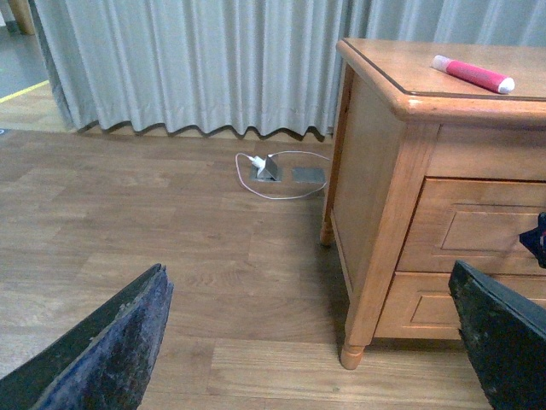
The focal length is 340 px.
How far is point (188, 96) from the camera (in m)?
1.403
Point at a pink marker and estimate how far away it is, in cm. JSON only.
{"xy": [499, 83], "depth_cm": 34.1}
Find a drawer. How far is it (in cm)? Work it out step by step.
Position in the image: (471, 221)
Edges: (410, 224), (532, 228)
Size in pixels = √((532 − 410)² + (228 − 224)²) = 122 px
Physical size ≈ 16.0 cm
Distance from the camera = focal length × physical size ÷ size in pixels = 340 × 16.0 ÷ 122 = 44.6 cm
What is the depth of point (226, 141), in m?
1.571
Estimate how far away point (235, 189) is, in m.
1.214
